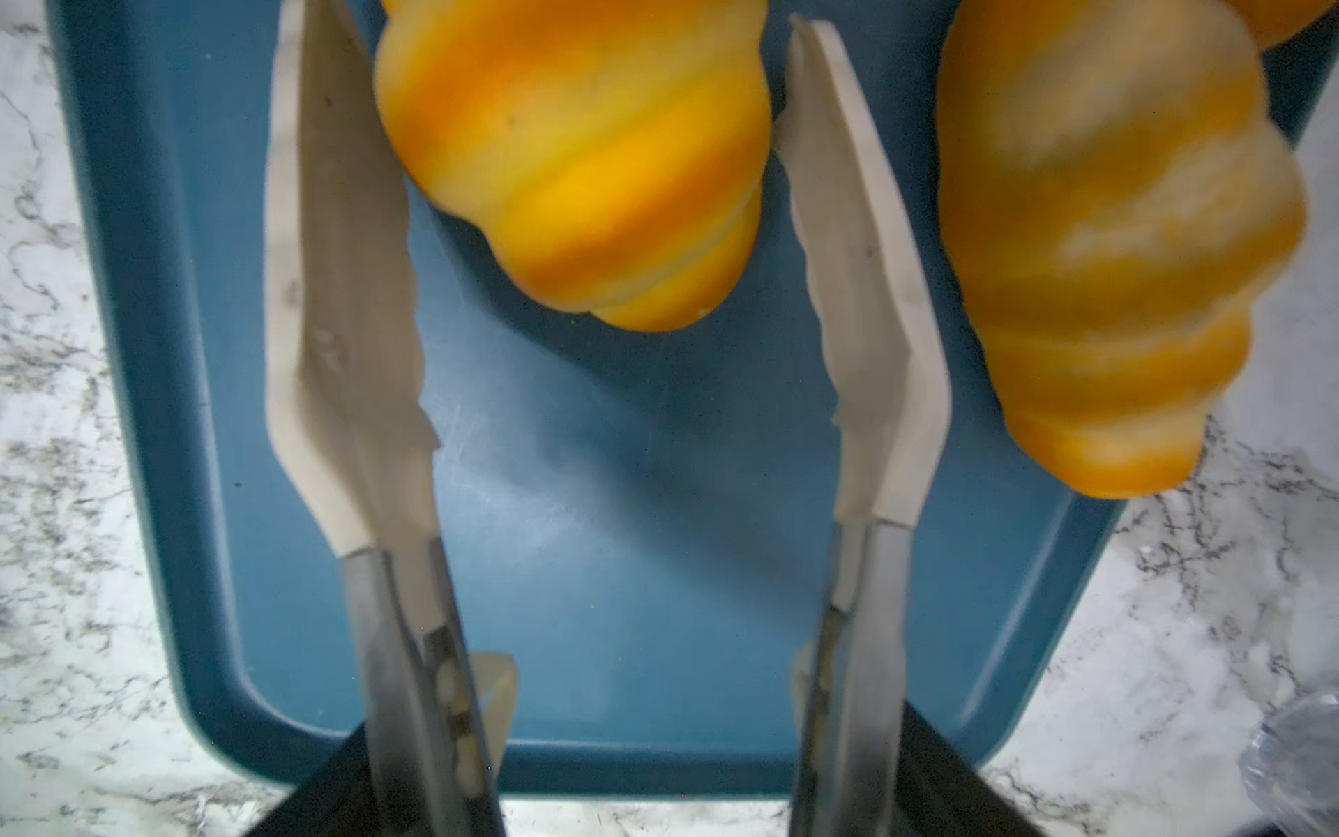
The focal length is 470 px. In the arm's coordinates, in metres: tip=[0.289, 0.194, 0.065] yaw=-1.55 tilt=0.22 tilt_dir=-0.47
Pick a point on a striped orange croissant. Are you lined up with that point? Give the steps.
Striped orange croissant: at (579, 120)
Going straight down, the gripper lands at: (628, 538)
Offset right in the picture ≈ -0.010 m
Offset up in the picture ≈ 0.092 m
Picture right, in the arm's axes = (cos(yaw), sin(yaw)) = (cos(-1.55), sin(-1.55)) = (0.021, -1.000)
Picture up, in the arm's axes = (-sin(yaw), cos(yaw)) = (1.000, 0.021)
Move = offset right × picture right + offset up × picture up = -0.010 × (0.021, -1.000) + 0.092 × (1.000, 0.021) = (0.092, 0.012) m
Goal = tip + move = (0.289, 0.194) + (0.092, 0.012) = (0.381, 0.206) m
Distance to move = √(0.092² + 0.012²) = 0.093 m
Lined up (within 0.02 m)? 0.093 ≥ 0.02, so no
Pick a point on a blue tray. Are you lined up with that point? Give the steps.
Blue tray: at (639, 460)
Going straight down, the gripper lands at: (628, 538)
Offset right in the picture ≈ 0.002 m
Offset up in the picture ≈ 0.024 m
Picture right, in the arm's axes = (cos(yaw), sin(yaw)) = (cos(-1.55), sin(-1.55)) = (0.021, -1.000)
Picture up, in the arm's axes = (-sin(yaw), cos(yaw)) = (1.000, 0.021)
Move = offset right × picture right + offset up × picture up = 0.002 × (0.021, -1.000) + 0.024 × (1.000, 0.021) = (0.024, -0.001) m
Goal = tip + move = (0.289, 0.194) + (0.024, -0.001) = (0.313, 0.193) m
Distance to move = √(0.024² + (-0.001)²) = 0.024 m
Lined up (within 0.02 m)? 0.024 ≥ 0.02, so no
